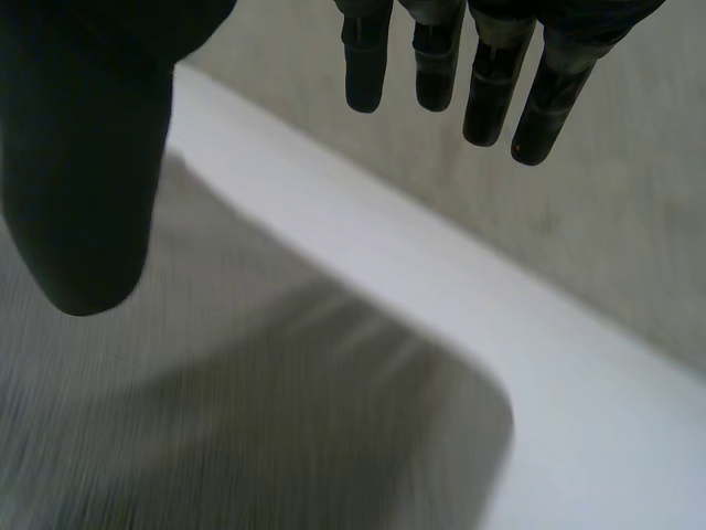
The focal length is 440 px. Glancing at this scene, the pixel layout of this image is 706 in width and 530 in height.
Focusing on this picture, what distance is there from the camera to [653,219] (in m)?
0.544

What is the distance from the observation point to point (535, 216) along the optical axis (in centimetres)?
61.2

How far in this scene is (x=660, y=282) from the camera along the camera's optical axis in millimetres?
553

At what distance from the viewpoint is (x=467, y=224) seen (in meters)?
0.660

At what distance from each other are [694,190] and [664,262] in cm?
9.2

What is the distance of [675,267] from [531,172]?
0.703 feet

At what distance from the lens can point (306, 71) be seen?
0.747 m

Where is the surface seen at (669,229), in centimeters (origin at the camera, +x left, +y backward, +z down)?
(-40.0, -53.8, -4.0)

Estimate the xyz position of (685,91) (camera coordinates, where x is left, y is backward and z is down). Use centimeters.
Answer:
(-39.6, -50.6, -20.0)

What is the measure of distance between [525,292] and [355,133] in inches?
14.51

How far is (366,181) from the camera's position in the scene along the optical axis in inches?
27.28

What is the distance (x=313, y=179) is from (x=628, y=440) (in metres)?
0.487

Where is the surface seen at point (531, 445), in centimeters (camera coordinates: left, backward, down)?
(-16.8, -39.9, 17.0)

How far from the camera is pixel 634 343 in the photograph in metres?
0.568

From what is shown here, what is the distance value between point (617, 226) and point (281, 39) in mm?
614

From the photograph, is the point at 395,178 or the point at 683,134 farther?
the point at 395,178

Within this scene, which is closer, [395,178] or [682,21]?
[682,21]

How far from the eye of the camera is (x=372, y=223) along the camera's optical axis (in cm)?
59.0

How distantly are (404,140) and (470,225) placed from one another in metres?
0.169

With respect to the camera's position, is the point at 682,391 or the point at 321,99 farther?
the point at 321,99

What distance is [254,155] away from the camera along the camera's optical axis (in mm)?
633
